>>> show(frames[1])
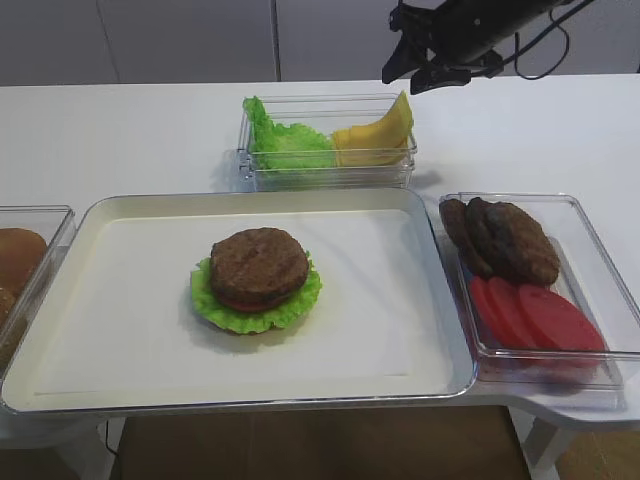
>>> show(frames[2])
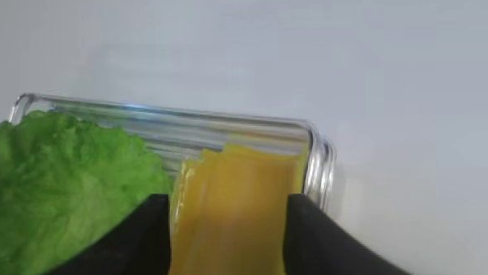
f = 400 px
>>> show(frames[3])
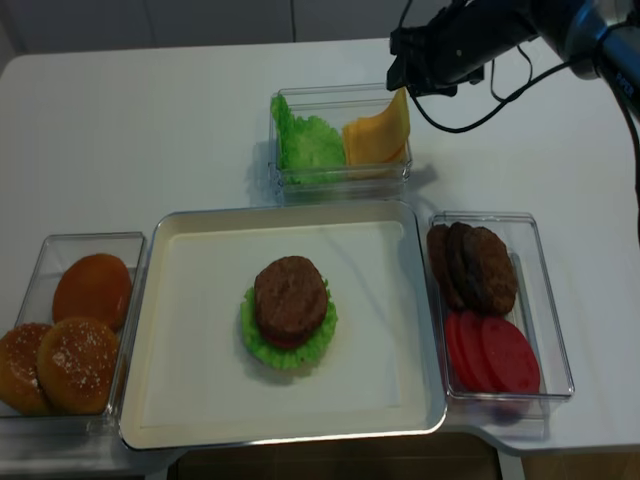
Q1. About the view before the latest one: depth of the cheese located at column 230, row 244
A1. 19.5 cm

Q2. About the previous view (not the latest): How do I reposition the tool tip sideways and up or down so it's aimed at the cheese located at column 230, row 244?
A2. 0.2 cm right and 5.0 cm down

